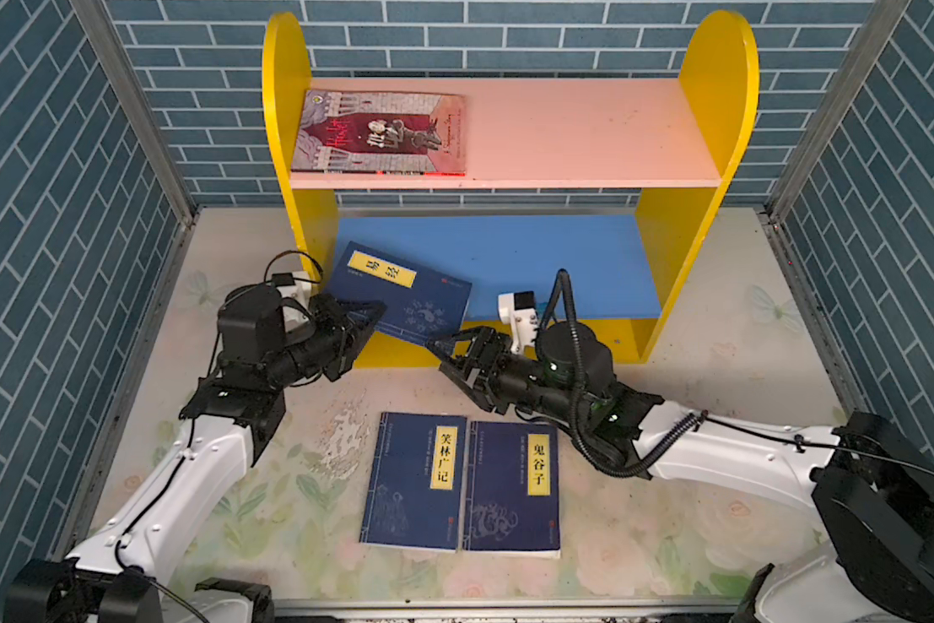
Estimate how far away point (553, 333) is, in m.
0.652
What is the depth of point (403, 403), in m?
0.978
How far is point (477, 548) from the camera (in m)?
0.820
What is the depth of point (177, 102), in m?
1.103
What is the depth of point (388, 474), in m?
0.882
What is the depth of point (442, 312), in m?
0.841
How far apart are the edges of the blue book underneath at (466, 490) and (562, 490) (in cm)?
13.4
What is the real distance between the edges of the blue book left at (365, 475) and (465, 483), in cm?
14.3
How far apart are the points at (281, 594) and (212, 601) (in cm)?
20.9
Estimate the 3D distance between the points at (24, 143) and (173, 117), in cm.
34.0
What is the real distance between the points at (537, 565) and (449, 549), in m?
0.119
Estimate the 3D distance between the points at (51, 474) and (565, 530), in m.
0.713
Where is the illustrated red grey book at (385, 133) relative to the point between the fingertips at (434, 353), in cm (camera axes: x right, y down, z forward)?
-5.8, -26.8, -4.5
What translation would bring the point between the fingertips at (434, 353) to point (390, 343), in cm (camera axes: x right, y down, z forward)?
-5.8, -1.2, 0.9
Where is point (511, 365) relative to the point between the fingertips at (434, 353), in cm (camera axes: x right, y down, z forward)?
9.2, 0.5, -6.7
